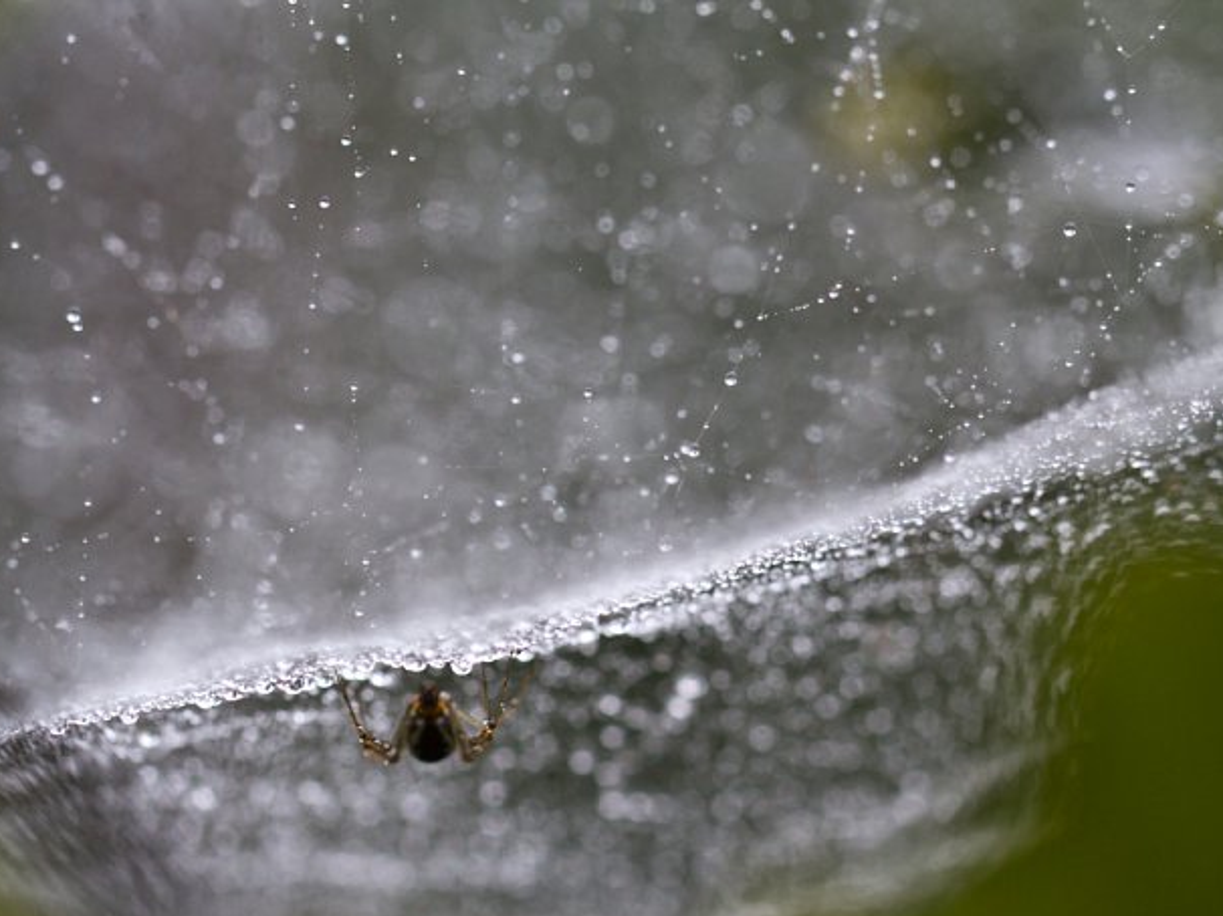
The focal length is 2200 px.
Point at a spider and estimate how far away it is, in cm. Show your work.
Pixel: (440, 721)
Edge pixels: (360, 741), (521, 701)
Size in the image = sqrt((521 - 360)**2 + (741 - 701)**2) = 166 px
Actual size ~ 1.2 cm
Depth = focal length * actual size / size in the image = 2200 * 1.2 / 166 = 15.9 cm
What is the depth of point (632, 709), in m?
0.165
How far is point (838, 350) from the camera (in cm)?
16.3
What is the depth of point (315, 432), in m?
0.166
